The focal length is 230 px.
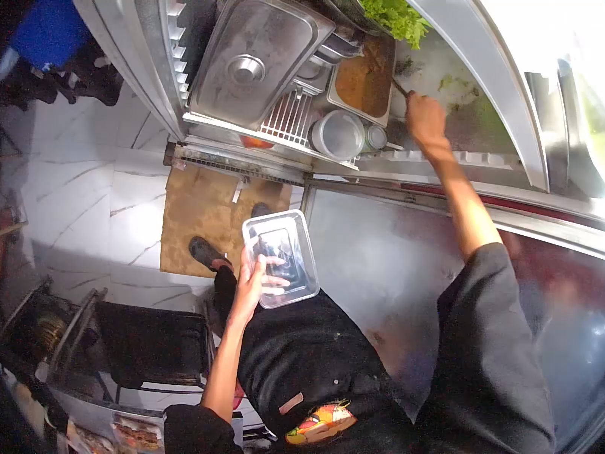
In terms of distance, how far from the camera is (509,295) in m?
0.188

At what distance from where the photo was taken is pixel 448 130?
0.377 metres

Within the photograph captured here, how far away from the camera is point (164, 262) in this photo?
3.454 feet

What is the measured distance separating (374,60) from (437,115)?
0.293 meters

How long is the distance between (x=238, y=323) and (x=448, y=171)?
420 mm

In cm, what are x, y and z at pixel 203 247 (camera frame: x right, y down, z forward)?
(-49.7, 10.4, 108.7)

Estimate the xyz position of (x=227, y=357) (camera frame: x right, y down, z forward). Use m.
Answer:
(-0.136, 0.228, 0.346)

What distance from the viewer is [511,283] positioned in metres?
0.195

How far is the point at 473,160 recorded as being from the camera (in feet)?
1.069

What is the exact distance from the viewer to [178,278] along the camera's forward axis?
3.568 ft

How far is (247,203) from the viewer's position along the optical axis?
116.7 cm

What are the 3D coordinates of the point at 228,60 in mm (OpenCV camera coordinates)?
(-132, -278, 304)

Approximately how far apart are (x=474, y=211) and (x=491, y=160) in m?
0.129

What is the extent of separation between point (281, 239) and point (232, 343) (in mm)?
223

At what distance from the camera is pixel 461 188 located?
28.1 cm

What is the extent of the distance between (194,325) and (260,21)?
124.3 cm

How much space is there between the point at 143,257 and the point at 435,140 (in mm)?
1306

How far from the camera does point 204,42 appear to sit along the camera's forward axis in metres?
0.261
